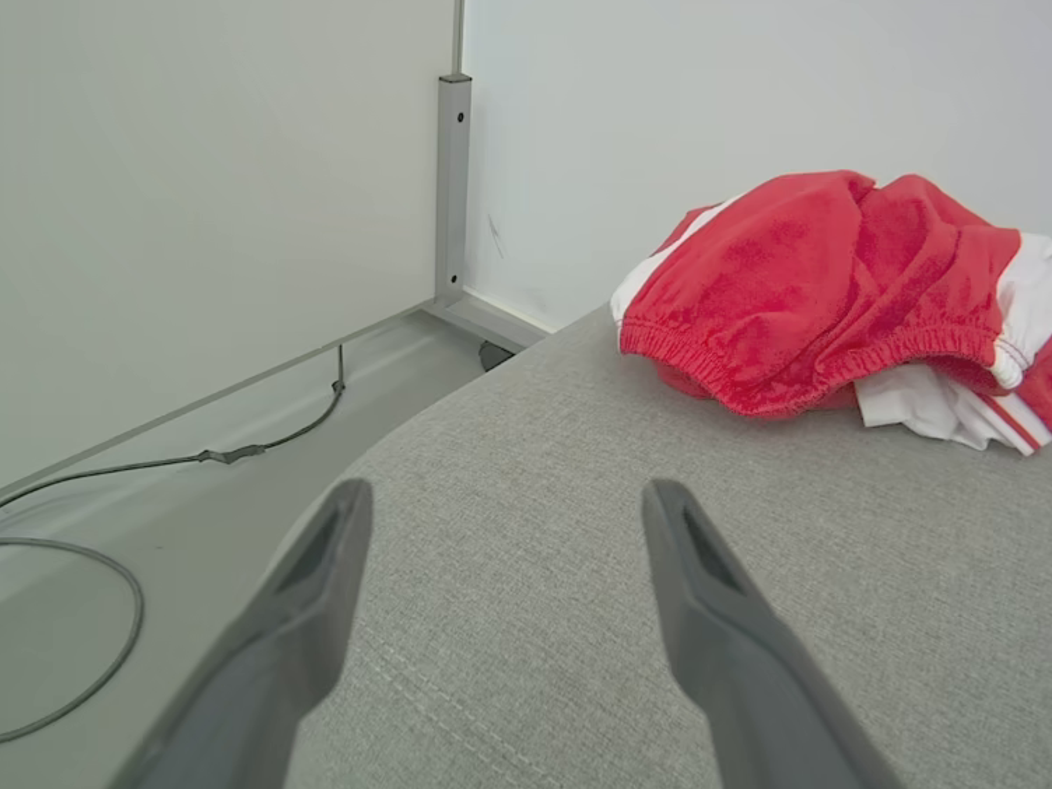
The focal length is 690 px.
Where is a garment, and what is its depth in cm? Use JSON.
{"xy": [833, 293], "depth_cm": 29.7}
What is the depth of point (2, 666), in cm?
53.6
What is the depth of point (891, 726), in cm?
21.9
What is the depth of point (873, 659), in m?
0.235
